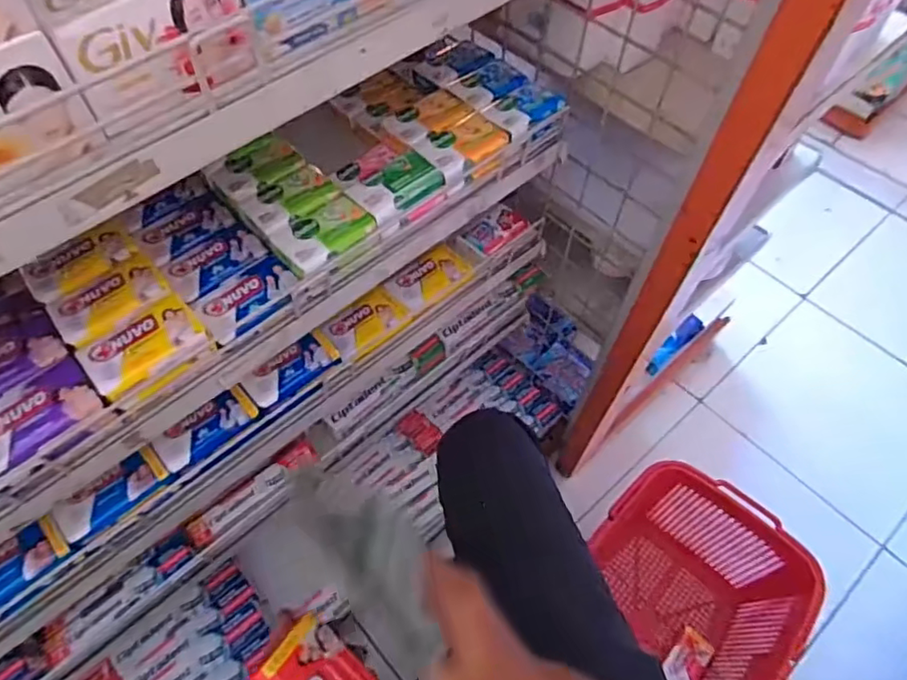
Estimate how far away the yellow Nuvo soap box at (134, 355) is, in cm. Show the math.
Opposite edges: (92, 386), (199, 320)
Actual size ~ 9.4 cm
Size in pixels = sqrt((199 - 92)**2 + (386 - 320)**2) = 126 px
Focal length ~ 590 px
Distance = focal length * actual size / size in pixels = 590 * 9.4 / 126 = 44.0 cm
